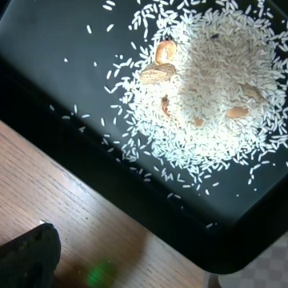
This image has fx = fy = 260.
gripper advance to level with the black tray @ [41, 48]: 5.4 in.
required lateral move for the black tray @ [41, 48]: Left.
